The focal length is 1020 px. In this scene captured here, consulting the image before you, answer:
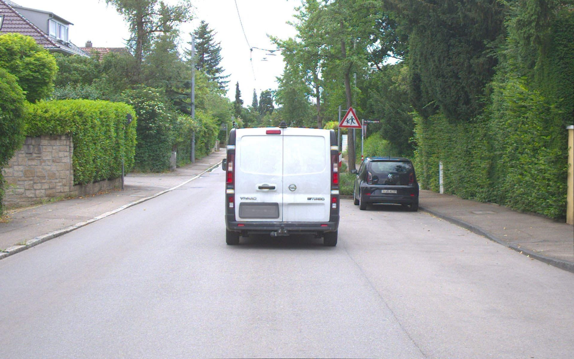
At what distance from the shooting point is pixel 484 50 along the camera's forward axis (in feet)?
94.1

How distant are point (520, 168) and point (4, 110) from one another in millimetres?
12362

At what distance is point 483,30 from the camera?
2823 cm

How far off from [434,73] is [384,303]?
22.6m

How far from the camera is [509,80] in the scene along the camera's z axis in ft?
86.2

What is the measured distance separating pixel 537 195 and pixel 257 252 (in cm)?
1007

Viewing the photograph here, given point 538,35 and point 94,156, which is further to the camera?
point 94,156

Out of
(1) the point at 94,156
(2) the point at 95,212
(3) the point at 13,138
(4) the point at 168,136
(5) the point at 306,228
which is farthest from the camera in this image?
(4) the point at 168,136

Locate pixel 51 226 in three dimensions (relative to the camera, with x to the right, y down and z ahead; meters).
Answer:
(-4.60, 1.00, 20.19)

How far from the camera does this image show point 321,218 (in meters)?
15.7

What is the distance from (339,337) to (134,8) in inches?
1883

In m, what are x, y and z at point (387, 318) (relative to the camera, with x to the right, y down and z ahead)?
(0.94, 1.31, 9.50)

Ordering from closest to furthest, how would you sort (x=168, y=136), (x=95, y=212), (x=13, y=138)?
(x=13, y=138)
(x=95, y=212)
(x=168, y=136)

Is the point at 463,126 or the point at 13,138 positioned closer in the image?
the point at 13,138

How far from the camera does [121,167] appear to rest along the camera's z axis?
3759 cm

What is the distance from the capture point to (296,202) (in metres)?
15.7

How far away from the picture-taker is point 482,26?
1108 inches

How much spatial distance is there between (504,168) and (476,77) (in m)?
2.86

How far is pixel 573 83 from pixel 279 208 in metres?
8.12

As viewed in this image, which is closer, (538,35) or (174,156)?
(538,35)

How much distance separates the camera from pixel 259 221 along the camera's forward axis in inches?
618

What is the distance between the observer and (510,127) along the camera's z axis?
25.9 meters

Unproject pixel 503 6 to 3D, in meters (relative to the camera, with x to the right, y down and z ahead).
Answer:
(6.09, -4.69, 28.55)
